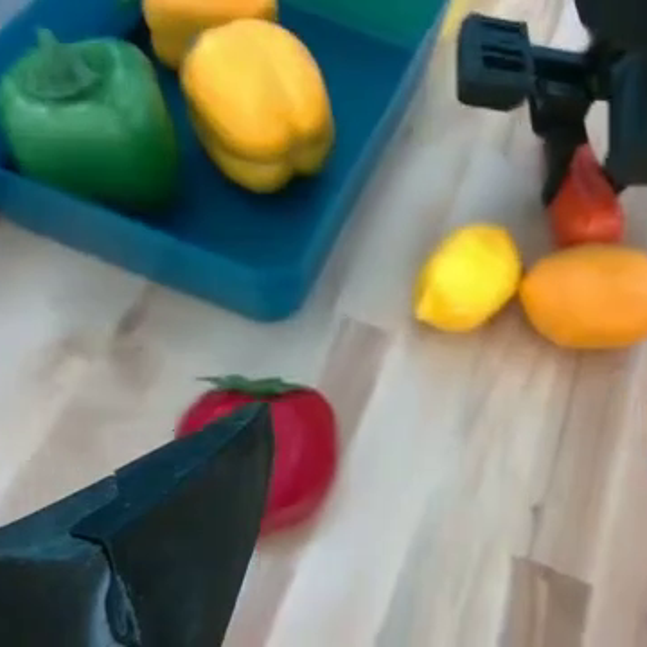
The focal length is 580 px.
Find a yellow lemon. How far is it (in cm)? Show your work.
Location: (469, 275)
Edges: (425, 321), (509, 237)
Span in the image = √((509 − 425)² + (321 − 237)²) = 119 px
Actual span ≈ 6.1 cm
Depth = focal length × actual span / span in the image = 580 × 6.1 / 119 = 29.7 cm
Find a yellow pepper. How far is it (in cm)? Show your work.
Location: (250, 72)
Edges: (194, 127), (323, 81)
Span in the image = √((323 − 194)² + (127 − 81)²) = 137 px
Actual span ≈ 7.0 cm
Depth = focal length × actual span / span in the image = 580 × 7.0 / 137 = 29.6 cm
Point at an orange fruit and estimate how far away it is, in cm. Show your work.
Location: (597, 286)
Edges: (596, 245), (596, 347)
Span in the image = 347 − 245 = 102 px
Actual span ≈ 5.4 cm
Depth = focal length × actual span / span in the image = 580 × 5.4 / 102 = 30.7 cm
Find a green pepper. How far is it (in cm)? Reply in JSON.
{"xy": [83, 114], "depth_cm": 25.2}
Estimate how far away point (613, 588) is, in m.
0.27
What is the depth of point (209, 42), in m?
0.29
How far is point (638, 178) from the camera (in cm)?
25.1
